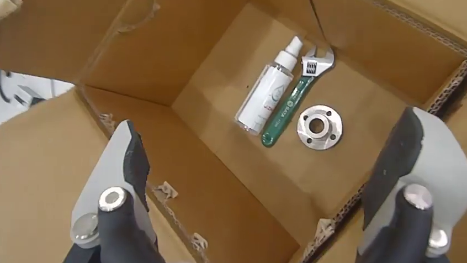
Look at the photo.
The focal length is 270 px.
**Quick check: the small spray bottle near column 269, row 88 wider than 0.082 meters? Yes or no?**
no

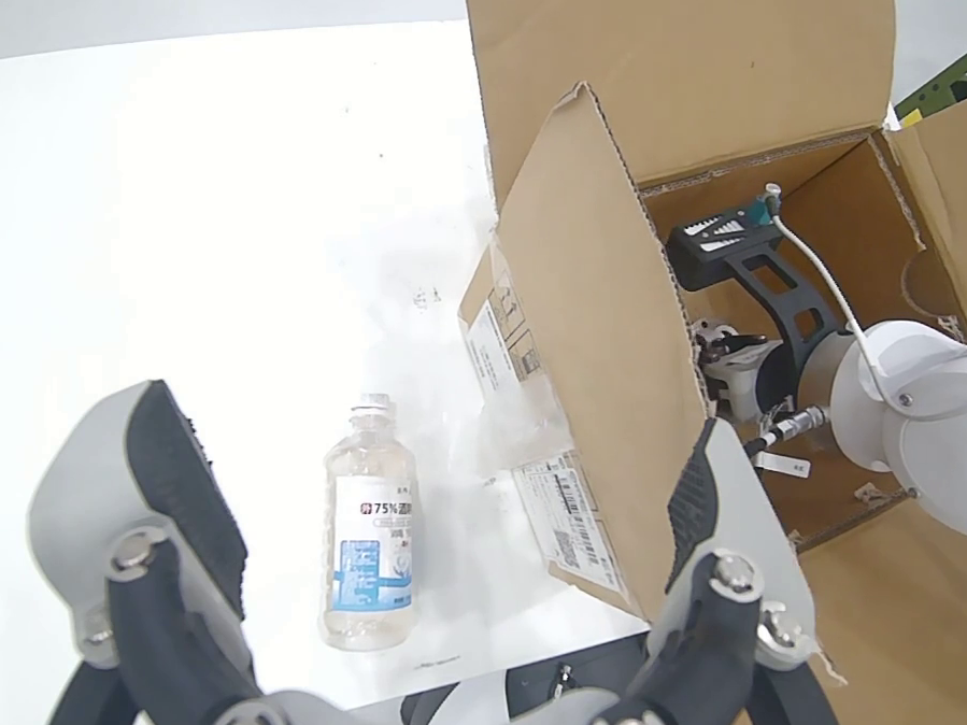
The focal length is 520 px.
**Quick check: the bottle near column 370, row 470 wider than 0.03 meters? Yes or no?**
yes

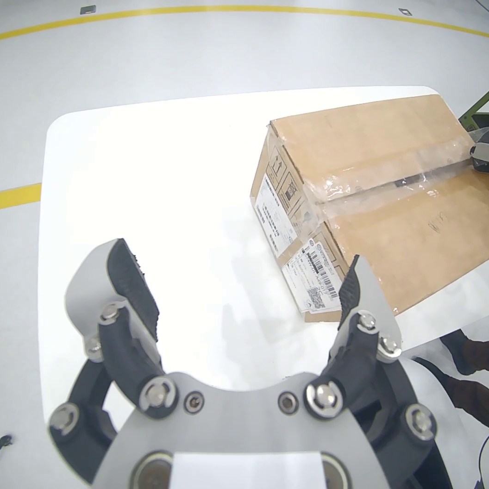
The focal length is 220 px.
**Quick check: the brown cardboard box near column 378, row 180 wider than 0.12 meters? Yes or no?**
yes

